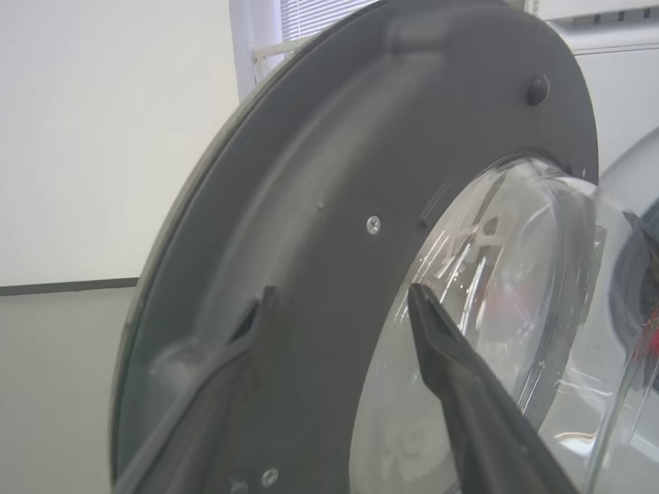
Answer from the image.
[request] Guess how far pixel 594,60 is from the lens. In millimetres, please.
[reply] Looks like 346 millimetres.
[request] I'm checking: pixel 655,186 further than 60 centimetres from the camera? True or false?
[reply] False
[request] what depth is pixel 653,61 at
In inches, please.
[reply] Looks like 12.3 inches.
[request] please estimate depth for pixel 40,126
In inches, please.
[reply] Depth: 26.2 inches.
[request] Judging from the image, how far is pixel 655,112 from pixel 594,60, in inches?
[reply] They're about 3.3 inches apart.
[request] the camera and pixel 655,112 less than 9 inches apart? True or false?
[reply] False
